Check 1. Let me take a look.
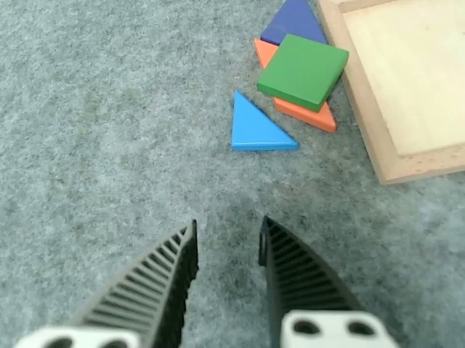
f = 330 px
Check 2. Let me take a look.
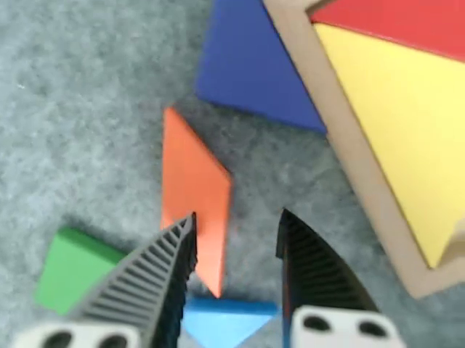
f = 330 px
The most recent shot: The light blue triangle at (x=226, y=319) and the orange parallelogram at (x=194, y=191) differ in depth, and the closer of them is the orange parallelogram.
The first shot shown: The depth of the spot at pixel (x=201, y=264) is 145 mm.
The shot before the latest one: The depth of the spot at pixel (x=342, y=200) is 149 mm.
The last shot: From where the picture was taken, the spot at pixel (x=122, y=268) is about 90 mm away.
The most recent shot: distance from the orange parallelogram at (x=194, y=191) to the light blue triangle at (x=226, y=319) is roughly 61 mm
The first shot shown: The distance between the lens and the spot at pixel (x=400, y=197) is 146 mm.
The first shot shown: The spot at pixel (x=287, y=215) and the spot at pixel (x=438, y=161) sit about 69 mm from each other.
